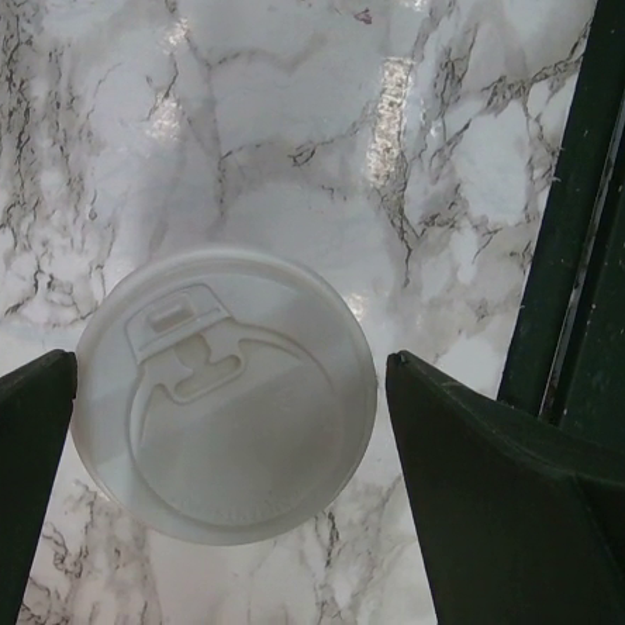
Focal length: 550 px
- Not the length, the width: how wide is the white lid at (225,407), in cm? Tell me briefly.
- Side to side, the width of the white lid at (225,407) is about 8.1 centimeters.
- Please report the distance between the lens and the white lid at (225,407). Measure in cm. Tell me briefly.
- The distance between the lens and the white lid at (225,407) is 15.2 centimeters.
